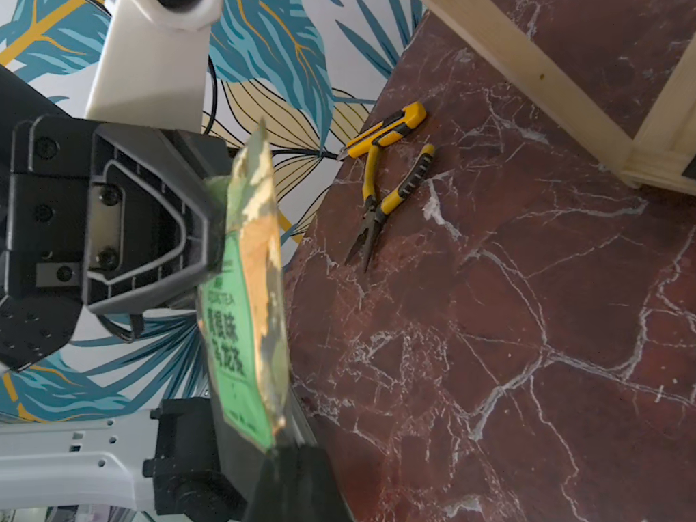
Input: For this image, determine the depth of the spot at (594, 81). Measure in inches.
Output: 15.2 in
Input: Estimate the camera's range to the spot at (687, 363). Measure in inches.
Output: 11.0 in
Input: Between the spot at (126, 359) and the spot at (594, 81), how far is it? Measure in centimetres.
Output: 69.3 cm
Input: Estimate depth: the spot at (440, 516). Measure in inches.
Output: 14.2 in
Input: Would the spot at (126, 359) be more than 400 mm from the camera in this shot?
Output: yes
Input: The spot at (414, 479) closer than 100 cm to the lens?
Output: yes
